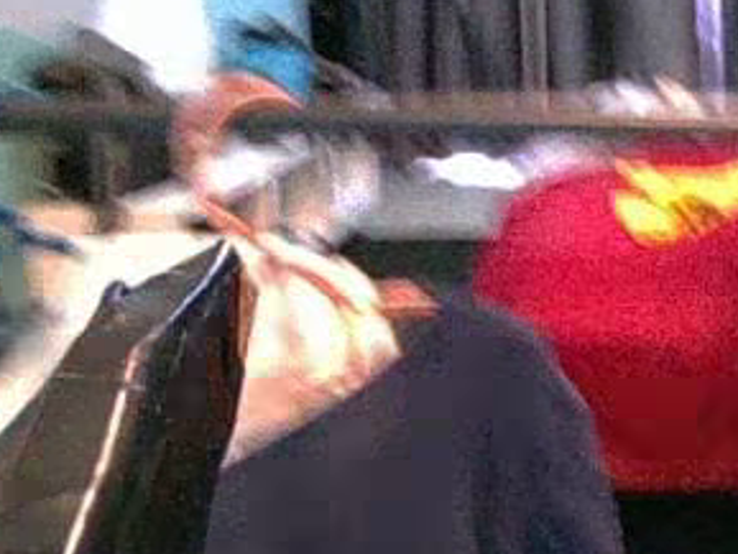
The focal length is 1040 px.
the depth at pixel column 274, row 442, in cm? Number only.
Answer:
46
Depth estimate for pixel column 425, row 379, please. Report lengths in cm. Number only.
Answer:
49
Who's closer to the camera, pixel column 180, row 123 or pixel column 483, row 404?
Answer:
pixel column 180, row 123
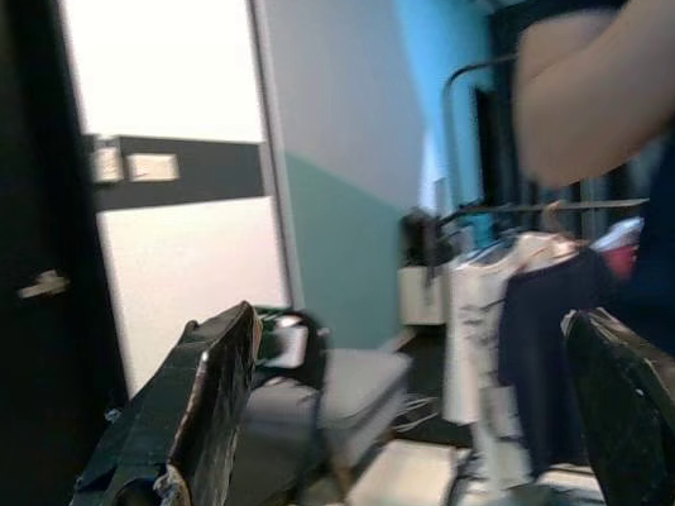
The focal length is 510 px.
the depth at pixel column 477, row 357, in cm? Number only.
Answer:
118
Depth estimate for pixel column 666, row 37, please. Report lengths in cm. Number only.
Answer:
33
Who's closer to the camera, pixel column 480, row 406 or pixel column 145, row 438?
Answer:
pixel column 145, row 438
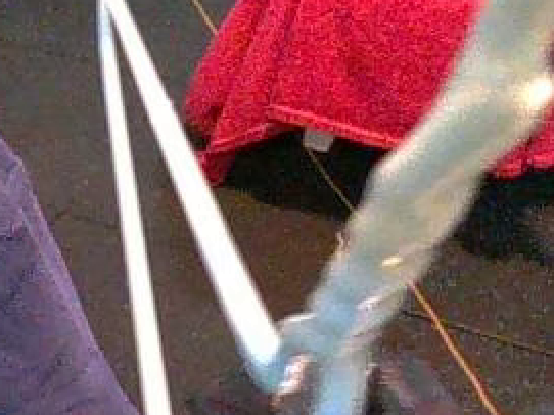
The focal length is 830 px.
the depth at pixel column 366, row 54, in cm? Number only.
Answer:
110
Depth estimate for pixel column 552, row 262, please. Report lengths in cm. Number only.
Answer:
125
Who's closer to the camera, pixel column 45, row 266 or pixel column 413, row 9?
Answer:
pixel column 45, row 266
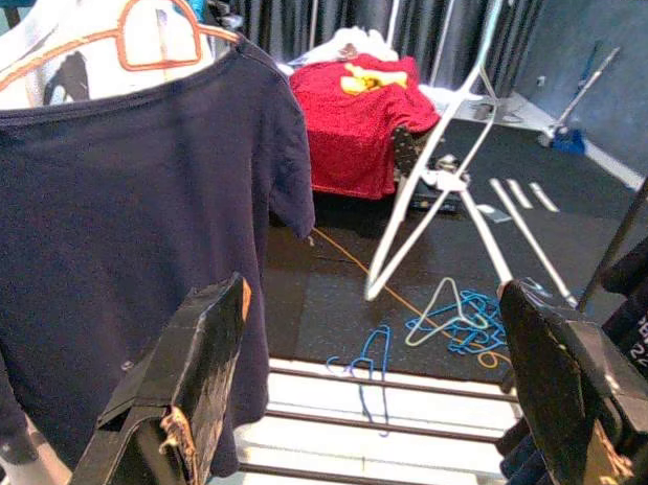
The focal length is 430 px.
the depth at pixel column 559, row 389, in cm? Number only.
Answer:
8
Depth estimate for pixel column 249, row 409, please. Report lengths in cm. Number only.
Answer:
67
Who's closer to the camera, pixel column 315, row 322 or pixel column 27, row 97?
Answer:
pixel column 27, row 97
